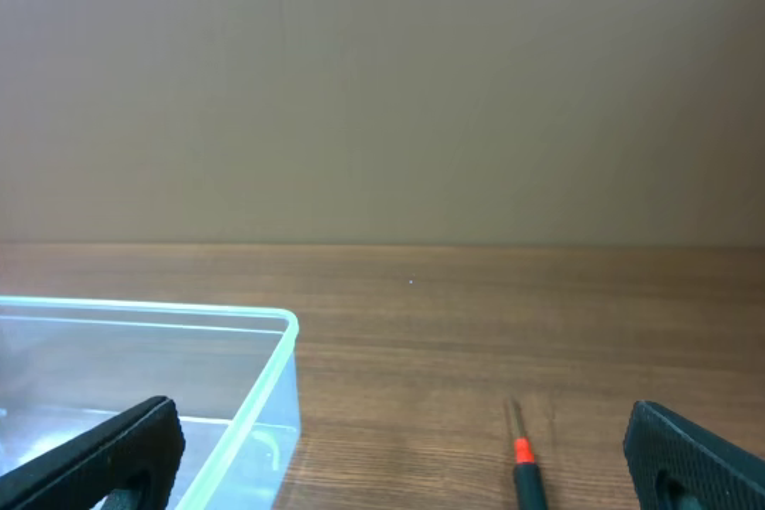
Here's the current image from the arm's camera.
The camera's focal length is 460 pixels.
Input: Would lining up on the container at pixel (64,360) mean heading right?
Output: no
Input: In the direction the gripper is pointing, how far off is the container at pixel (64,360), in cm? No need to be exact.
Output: 22
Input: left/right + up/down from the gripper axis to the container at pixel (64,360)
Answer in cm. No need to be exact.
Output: left: 27, down: 16
